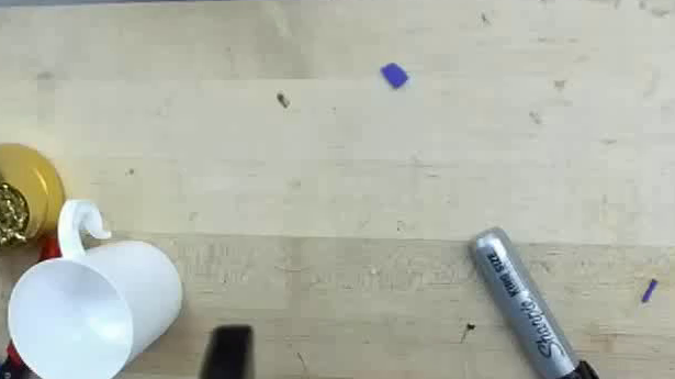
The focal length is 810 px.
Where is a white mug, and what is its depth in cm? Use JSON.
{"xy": [96, 299], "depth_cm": 43.8}
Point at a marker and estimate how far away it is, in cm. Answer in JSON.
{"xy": [569, 376], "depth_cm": 44.4}
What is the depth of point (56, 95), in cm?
49.2
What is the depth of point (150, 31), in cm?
47.4
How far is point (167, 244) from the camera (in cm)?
49.8
